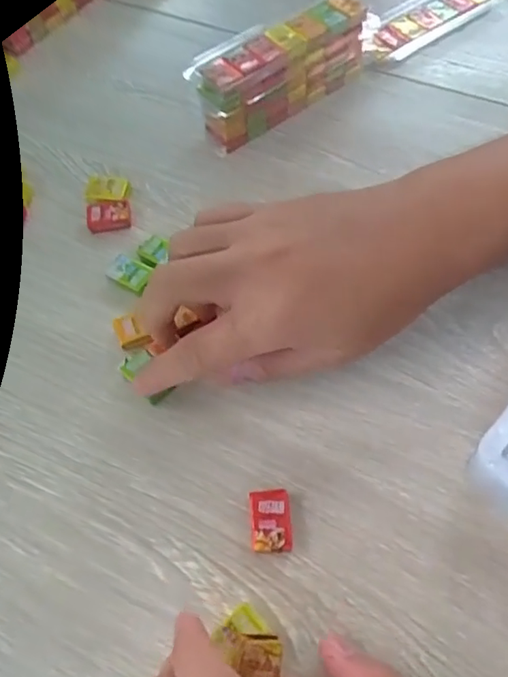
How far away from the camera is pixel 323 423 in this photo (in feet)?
0.86

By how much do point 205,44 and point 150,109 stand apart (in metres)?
0.08

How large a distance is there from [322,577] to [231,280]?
0.13m

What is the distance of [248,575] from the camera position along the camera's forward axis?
0.23 metres

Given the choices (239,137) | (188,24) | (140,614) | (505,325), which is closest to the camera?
(140,614)

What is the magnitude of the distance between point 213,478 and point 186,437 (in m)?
0.02

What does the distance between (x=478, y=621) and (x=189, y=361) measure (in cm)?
16.0

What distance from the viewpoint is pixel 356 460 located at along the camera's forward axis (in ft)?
0.83

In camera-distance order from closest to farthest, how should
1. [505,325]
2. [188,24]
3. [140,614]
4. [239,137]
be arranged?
[140,614], [505,325], [239,137], [188,24]

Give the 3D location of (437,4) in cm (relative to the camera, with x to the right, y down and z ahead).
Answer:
(14.2, -25.8, 41.7)

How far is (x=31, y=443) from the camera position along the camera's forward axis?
0.27 m

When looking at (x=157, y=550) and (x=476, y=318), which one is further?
(x=476, y=318)

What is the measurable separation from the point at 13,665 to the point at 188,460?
10.7 cm

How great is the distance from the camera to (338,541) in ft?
0.77

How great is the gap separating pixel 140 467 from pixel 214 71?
0.766 ft

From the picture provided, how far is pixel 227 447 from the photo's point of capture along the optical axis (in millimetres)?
259

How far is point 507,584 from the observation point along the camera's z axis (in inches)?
8.82

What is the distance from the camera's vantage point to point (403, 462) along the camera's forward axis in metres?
0.25

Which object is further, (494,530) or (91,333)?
(91,333)

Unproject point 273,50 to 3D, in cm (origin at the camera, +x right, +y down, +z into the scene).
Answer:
(1.2, -17.8, 33.4)

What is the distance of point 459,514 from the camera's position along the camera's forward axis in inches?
9.37

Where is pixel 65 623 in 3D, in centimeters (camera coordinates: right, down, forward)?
(-8.0, 12.1, 22.8)

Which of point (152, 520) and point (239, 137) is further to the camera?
point (239, 137)
